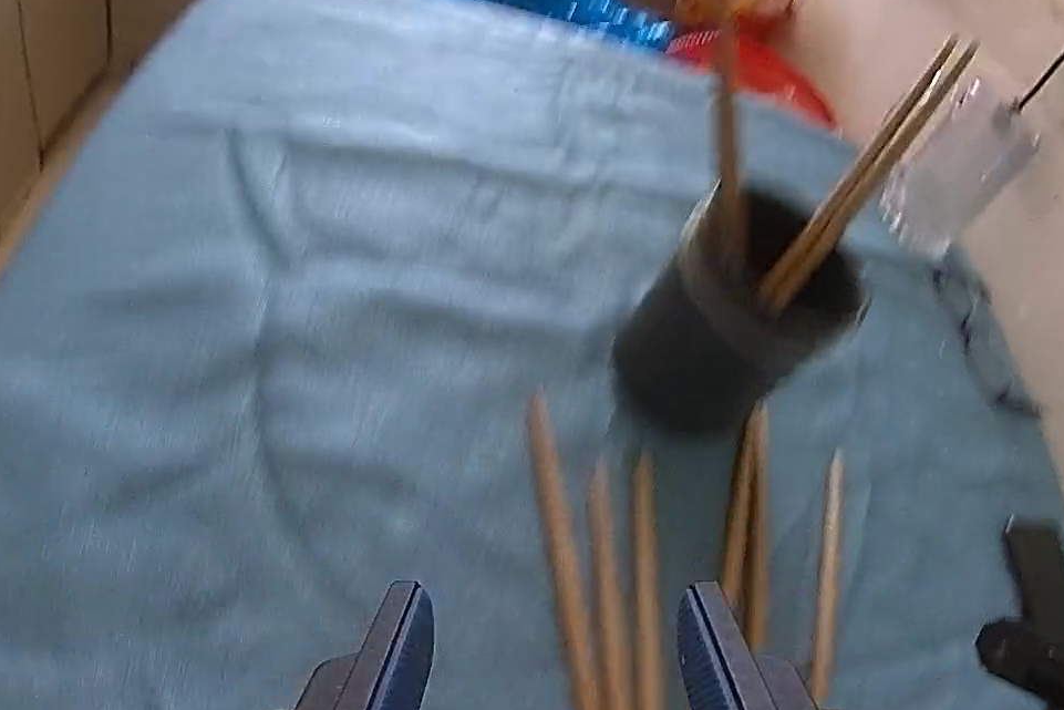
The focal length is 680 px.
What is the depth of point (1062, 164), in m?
0.553
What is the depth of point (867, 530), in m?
0.333
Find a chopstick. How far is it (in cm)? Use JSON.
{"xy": [547, 472], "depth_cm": 28.1}
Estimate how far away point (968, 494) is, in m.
0.382
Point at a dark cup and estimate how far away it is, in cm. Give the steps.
Pixel: (701, 352)
Edge pixels: (671, 260), (786, 376)
Apparent size = √((786 − 671)² + (376 − 260)²) = 163 px
True size ≈ 6.6 cm
Depth = focal length × true size / apparent size = 680 × 6.6 / 163 = 27.5 cm
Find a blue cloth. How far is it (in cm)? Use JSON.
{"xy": [251, 368], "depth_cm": 25.9}
